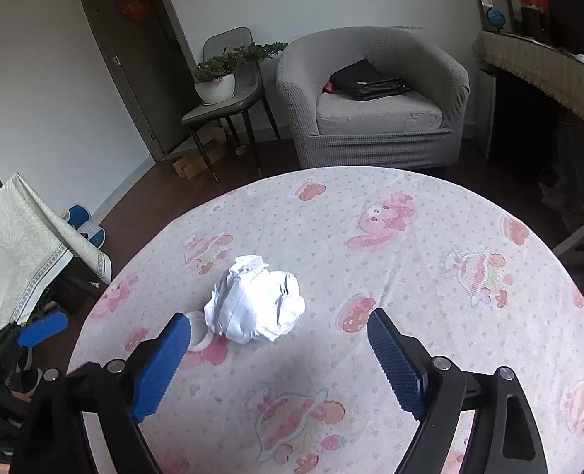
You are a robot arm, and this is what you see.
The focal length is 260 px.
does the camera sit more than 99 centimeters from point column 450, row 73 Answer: No
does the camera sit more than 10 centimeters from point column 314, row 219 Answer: Yes
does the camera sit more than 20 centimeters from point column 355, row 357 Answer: No
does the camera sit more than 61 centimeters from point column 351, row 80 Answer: Yes
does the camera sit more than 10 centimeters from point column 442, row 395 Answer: No
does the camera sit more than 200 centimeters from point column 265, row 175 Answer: No
